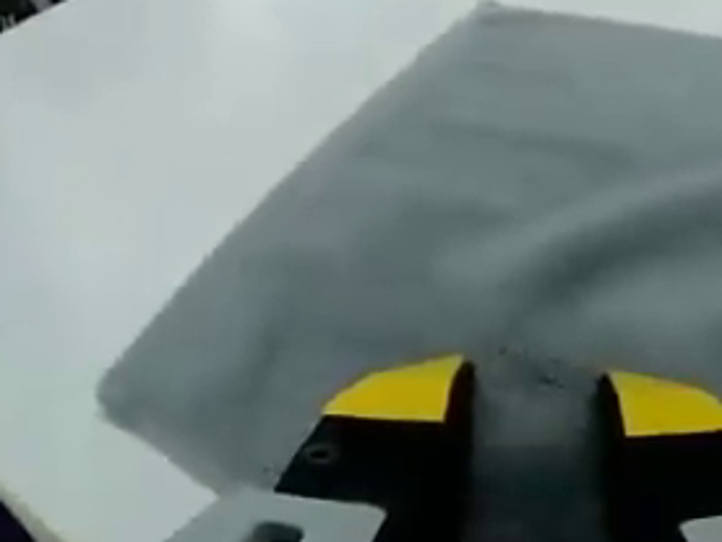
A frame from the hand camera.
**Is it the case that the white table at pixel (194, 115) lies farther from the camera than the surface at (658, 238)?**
yep

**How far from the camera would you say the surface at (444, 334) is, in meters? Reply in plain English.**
The z-distance from the camera to the surface at (444, 334) is 0.144 meters.

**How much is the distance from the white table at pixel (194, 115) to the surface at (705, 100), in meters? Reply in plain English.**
The direct distance between the white table at pixel (194, 115) and the surface at (705, 100) works out to 0.251 meters.

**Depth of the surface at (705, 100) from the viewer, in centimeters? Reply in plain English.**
From the lens, the surface at (705, 100) is about 22.1 centimeters away.

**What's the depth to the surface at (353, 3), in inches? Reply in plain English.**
Measured from the camera, the surface at (353, 3) is 14.5 inches away.

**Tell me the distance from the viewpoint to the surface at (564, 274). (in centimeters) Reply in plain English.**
The z-distance from the camera to the surface at (564, 274) is 15.3 centimeters.

